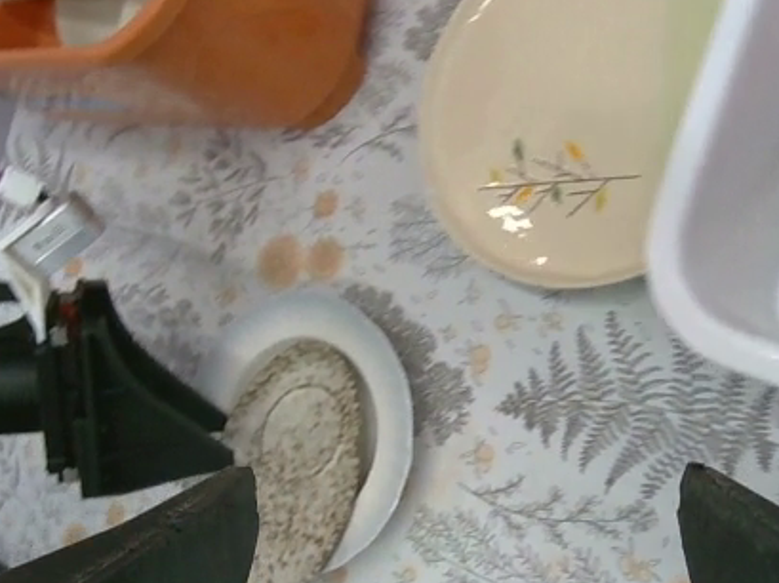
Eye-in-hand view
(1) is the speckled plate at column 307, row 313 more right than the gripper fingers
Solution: no
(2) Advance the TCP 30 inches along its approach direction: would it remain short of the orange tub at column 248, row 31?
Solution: no
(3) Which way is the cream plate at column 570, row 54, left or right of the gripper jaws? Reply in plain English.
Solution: Right!
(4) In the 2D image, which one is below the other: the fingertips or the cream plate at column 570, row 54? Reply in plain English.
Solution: In the 2D image, the fingertips are below the cream plate at column 570, row 54.
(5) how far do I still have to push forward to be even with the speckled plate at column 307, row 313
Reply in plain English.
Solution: Approx. 10.3 inches.
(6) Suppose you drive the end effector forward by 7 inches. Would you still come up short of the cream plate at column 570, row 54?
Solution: yes
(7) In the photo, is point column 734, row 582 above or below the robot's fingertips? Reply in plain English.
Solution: In the photo, point column 734, row 582 is below the robot's fingertips.
